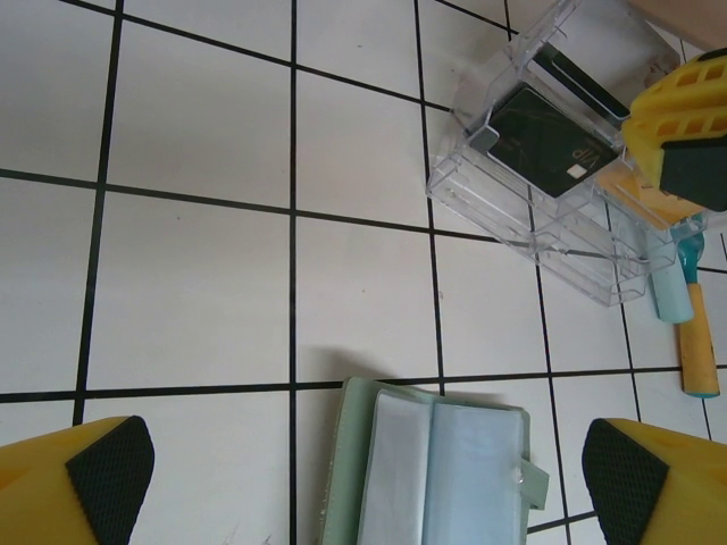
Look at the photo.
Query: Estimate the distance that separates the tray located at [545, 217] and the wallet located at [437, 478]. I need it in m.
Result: 0.213 meters
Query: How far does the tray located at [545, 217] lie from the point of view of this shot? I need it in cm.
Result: 35.2 centimeters
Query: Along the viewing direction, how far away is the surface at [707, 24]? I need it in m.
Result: 0.583 meters
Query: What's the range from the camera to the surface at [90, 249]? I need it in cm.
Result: 21.3 centimeters
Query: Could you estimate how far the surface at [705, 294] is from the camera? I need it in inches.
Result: 18.0 inches
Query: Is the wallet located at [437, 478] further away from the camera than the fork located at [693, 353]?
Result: no
